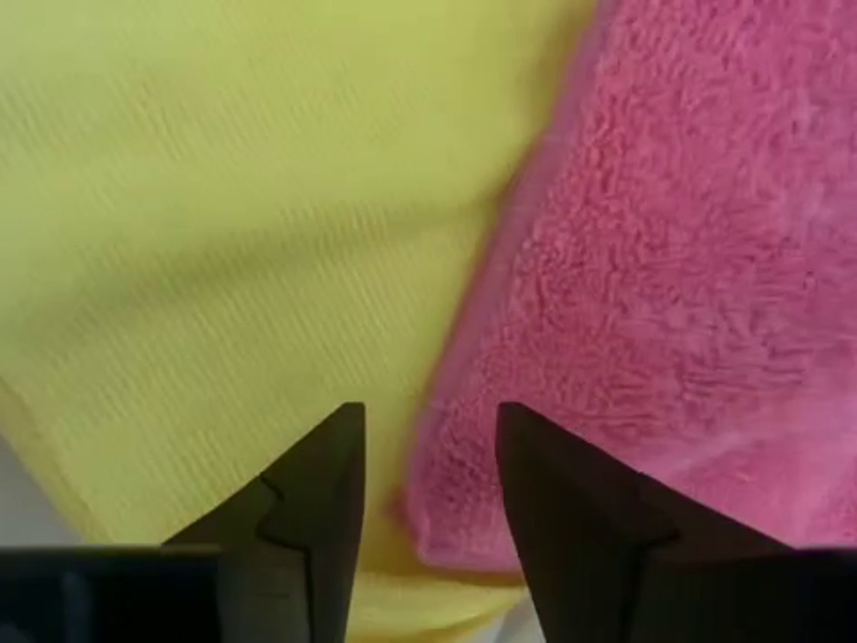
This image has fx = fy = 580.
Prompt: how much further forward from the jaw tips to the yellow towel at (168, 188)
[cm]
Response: Approx. 1.3 cm.

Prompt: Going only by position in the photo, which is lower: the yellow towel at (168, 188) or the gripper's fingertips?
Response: The gripper's fingertips.

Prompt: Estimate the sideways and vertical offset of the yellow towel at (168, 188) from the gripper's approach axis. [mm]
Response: Left: 50 mm, then up: 42 mm.

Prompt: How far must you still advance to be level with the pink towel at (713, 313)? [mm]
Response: Approx. 36 mm.

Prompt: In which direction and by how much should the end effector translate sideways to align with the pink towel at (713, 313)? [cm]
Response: Right: 6.9 cm.

